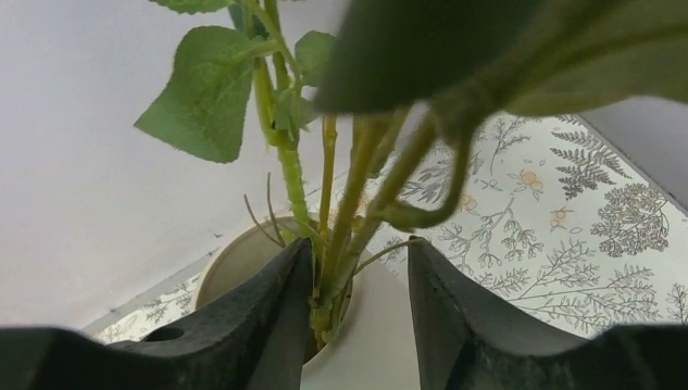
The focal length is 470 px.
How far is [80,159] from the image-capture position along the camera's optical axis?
1.179 feet

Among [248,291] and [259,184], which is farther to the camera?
[259,184]

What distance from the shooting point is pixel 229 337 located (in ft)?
0.24

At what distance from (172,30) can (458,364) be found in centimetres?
31.0

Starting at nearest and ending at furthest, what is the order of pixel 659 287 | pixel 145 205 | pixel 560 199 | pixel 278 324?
pixel 278 324, pixel 659 287, pixel 560 199, pixel 145 205

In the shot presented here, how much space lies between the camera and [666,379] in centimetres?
3.1

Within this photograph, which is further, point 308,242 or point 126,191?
point 126,191

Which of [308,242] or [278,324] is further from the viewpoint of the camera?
[308,242]

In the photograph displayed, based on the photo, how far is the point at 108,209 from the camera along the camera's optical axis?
402 mm

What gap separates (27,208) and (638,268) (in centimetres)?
46.4

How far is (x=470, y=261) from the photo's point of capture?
1.252 ft

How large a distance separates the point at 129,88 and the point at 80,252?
6.92 inches

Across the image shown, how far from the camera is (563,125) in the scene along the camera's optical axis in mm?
416

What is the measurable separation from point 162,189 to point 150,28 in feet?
0.48

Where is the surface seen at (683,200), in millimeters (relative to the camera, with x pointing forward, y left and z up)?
(350, -262, -4)

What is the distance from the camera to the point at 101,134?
351 millimetres

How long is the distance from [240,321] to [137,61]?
29.3 centimetres

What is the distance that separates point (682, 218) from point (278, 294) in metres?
0.36

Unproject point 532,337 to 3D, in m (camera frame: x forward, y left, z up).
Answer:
(0.070, -0.029, -0.022)

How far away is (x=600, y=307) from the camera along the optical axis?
32.8 centimetres

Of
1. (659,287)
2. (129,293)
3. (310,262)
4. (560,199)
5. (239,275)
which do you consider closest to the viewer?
(310,262)

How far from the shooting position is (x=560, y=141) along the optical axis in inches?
16.08

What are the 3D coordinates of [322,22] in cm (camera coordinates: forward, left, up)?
(35.5, 1.6, 13.1)
